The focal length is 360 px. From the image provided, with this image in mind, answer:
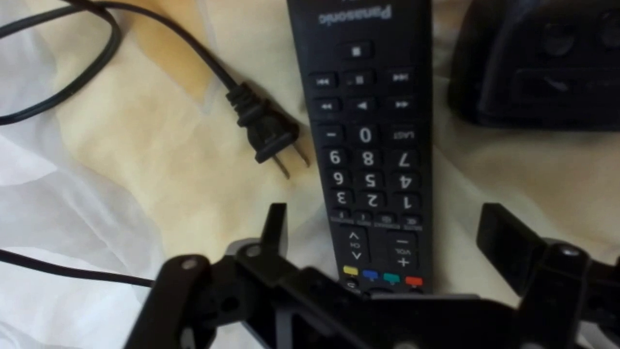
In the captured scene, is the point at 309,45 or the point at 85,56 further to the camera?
the point at 85,56

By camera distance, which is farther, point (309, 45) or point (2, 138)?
point (2, 138)

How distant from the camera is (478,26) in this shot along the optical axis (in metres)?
0.130

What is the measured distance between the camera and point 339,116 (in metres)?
0.141

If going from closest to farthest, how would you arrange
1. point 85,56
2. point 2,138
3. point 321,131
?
point 321,131 < point 85,56 < point 2,138

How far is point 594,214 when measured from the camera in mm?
162

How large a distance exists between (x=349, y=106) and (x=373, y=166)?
0.027m

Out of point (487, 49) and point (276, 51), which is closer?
point (487, 49)

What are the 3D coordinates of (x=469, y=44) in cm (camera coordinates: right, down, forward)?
(5.9, -5.0, 13.5)

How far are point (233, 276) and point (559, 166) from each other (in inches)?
5.69

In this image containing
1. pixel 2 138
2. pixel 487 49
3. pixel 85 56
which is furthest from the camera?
pixel 2 138

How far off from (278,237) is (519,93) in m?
0.099

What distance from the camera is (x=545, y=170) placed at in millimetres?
157

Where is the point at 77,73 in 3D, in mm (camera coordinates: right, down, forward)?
(-116, -51, 176)

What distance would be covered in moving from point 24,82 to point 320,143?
0.517ft

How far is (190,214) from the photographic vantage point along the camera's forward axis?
202 mm

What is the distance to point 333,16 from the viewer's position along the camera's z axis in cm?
12.2

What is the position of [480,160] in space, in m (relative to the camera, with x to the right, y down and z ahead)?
(0.075, -0.007, 0.160)

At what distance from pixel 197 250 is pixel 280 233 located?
0.101 m

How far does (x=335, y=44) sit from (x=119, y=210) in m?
0.162

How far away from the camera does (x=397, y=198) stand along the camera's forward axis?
150mm

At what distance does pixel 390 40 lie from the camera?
0.121 meters

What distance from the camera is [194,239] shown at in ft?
0.686
